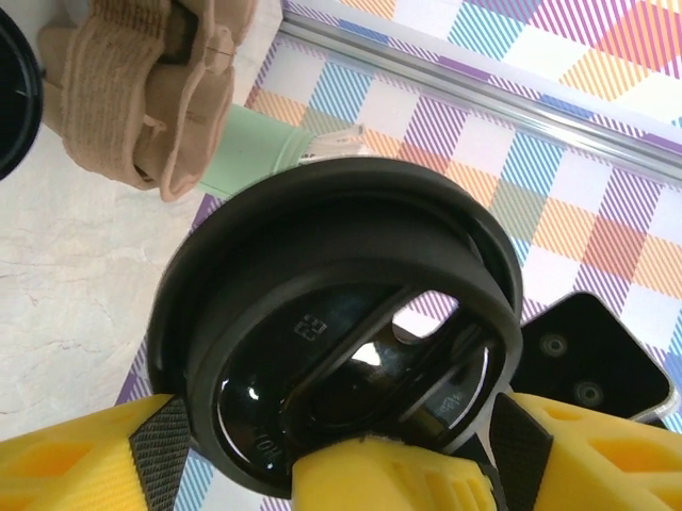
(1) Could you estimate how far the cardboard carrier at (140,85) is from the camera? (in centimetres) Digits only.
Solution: 24.0
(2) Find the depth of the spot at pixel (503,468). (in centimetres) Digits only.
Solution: 8.7
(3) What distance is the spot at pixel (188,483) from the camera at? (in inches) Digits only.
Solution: 26.1
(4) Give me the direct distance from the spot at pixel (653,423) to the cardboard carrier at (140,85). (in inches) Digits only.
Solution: 11.0
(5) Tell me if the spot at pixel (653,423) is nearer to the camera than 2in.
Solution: No
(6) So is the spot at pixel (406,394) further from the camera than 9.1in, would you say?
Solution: No
